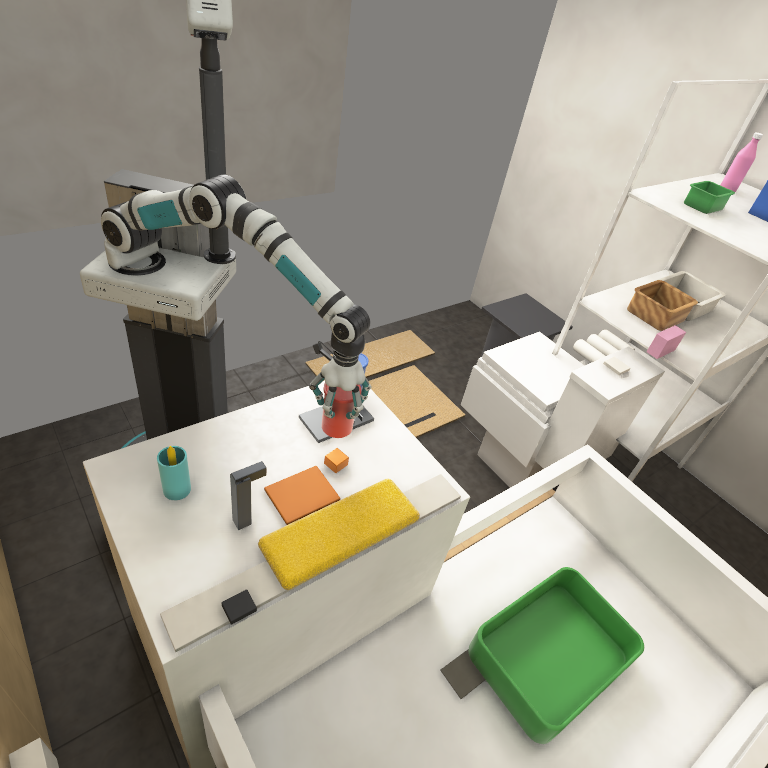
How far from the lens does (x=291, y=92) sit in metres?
4.256

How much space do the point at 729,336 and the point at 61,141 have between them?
12.926 ft

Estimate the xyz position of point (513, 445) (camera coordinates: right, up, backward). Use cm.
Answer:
(58.1, -27.6, -247.7)

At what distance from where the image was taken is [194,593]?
1.224 meters

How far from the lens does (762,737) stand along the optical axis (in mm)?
1396

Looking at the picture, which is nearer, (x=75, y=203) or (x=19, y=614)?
(x=19, y=614)

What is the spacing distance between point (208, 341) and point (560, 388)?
1463mm

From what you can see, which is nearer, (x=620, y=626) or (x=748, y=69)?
(x=620, y=626)

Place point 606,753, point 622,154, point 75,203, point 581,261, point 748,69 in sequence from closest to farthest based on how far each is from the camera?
point 606,753 → point 748,69 → point 622,154 → point 581,261 → point 75,203

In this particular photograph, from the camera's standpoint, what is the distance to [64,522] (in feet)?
7.301

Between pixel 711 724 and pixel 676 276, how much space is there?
68.81 inches

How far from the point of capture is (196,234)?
1555 mm

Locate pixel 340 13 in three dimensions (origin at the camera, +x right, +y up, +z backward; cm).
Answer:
(-32.4, 275.5, -410.7)

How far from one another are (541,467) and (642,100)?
1801 mm

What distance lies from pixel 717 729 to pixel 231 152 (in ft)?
14.532

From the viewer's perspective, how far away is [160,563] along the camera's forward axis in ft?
4.147

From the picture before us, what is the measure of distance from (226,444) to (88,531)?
1076 millimetres

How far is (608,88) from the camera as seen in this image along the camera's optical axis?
272.7 cm

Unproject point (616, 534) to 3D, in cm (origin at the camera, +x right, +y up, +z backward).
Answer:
(88.2, -57.1, -209.4)

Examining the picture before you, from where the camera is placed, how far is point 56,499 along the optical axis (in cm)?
229.7

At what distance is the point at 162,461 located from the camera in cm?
136.0

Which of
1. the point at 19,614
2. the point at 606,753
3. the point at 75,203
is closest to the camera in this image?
the point at 606,753
